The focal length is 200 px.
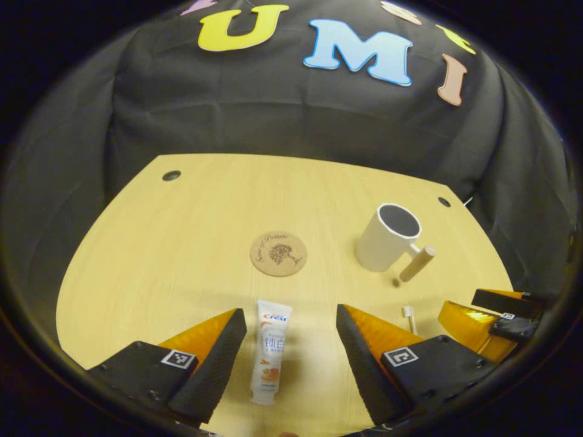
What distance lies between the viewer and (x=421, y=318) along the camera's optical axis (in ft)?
0.758

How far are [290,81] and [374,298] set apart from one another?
79.2cm

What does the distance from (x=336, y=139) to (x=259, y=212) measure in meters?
0.526

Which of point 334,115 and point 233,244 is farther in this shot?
point 334,115

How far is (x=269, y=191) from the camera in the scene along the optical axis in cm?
48.0

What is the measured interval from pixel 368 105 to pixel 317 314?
30.80 inches

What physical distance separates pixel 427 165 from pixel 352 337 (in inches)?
37.99

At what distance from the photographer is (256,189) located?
0.485 metres

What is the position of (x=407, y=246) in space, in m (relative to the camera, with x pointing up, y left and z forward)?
(-0.048, -0.175, 0.254)

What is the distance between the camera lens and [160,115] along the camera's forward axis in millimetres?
597

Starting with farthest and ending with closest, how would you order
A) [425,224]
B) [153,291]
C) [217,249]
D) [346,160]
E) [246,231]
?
[346,160], [425,224], [246,231], [217,249], [153,291]

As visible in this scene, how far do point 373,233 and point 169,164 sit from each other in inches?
27.37

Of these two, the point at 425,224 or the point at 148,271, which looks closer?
the point at 148,271

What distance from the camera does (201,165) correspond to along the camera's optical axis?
22.80 inches

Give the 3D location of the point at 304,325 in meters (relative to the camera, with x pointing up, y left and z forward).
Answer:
(-0.167, -0.018, 0.231)

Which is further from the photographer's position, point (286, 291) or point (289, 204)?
point (289, 204)

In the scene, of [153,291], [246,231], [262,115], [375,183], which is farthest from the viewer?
[262,115]

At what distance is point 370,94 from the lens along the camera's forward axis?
555mm

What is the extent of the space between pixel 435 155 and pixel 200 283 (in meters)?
1.032

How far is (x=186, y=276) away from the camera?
0.883 ft

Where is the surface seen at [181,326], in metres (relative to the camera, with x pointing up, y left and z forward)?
(-0.173, 0.155, 0.201)

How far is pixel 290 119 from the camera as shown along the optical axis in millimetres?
668

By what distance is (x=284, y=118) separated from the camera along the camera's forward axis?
2.176 feet
